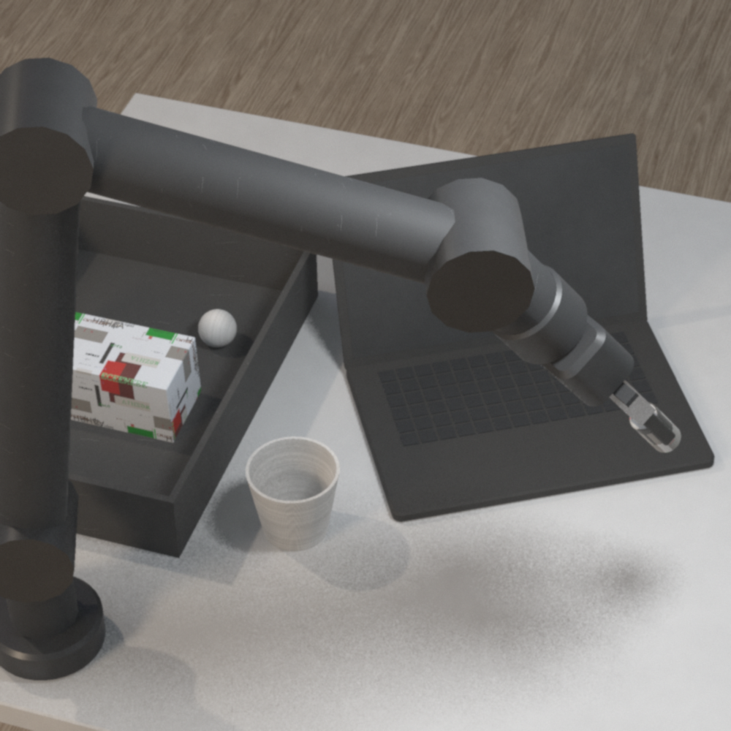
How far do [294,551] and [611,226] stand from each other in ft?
1.60

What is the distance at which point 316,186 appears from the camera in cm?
156.3

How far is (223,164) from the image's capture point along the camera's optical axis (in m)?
1.55

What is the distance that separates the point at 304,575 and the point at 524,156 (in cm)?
49.1

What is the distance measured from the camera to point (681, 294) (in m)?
2.29

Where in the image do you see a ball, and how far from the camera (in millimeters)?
(217, 328), 2199 millimeters

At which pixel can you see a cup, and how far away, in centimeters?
[293,481], 204.2 centimeters

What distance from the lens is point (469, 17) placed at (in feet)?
12.96

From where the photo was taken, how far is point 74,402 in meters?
2.13

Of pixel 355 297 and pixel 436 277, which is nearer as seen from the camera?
pixel 436 277

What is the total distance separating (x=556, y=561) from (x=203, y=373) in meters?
0.43

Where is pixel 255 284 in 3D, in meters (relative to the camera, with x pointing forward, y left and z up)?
(2.300, 0.119, 0.087)

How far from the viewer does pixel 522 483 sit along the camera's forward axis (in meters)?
2.06

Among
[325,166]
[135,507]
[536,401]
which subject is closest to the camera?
[135,507]

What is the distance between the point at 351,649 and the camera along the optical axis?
192.5 centimetres

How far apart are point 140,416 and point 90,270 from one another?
0.28 m

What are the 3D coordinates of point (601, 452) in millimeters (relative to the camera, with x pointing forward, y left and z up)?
(2091, -232, -86)

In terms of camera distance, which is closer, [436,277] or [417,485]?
[436,277]

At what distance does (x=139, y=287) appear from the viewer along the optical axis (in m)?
2.30
